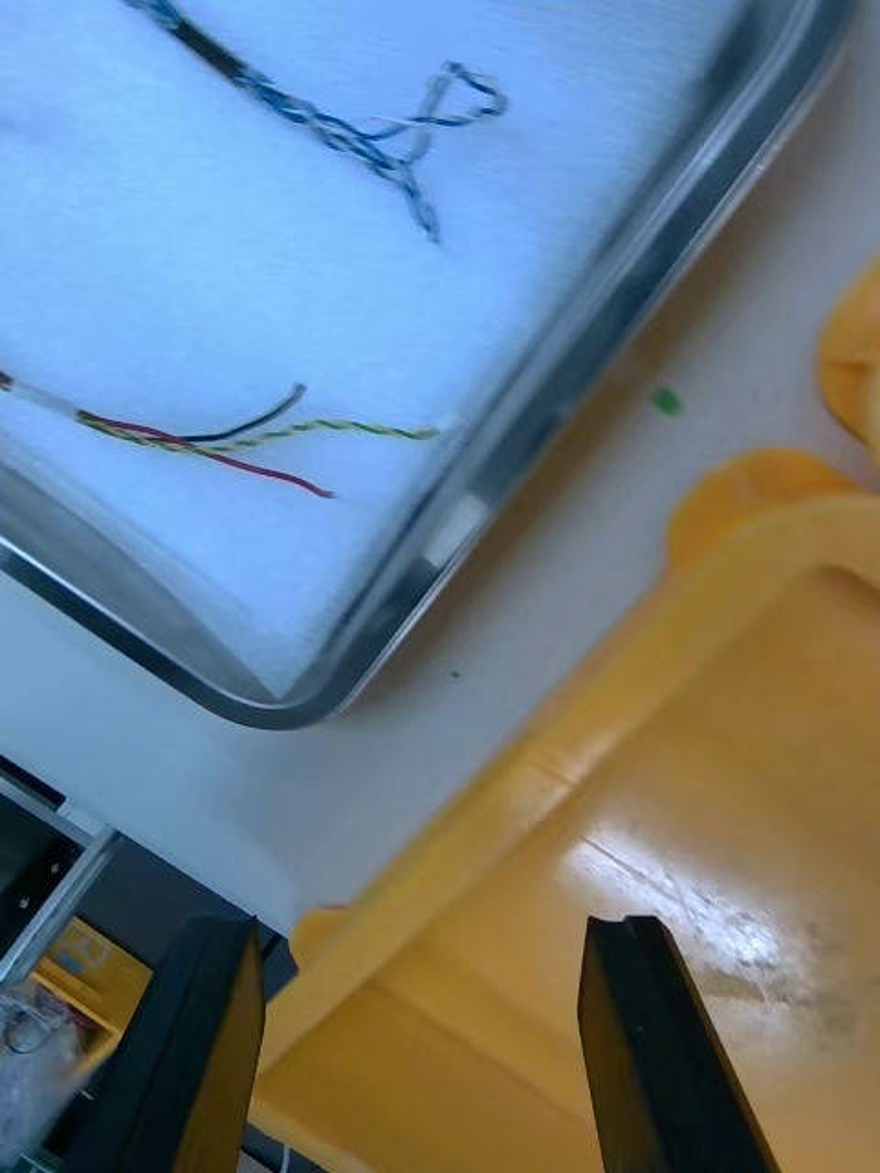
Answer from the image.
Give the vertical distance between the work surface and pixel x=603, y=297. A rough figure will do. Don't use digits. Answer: three centimetres
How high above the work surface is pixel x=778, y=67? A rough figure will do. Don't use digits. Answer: three centimetres
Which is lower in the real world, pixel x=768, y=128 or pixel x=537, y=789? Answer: pixel x=768, y=128
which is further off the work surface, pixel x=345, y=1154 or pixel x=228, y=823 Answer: pixel x=345, y=1154
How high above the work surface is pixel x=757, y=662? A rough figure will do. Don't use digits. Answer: zero centimetres
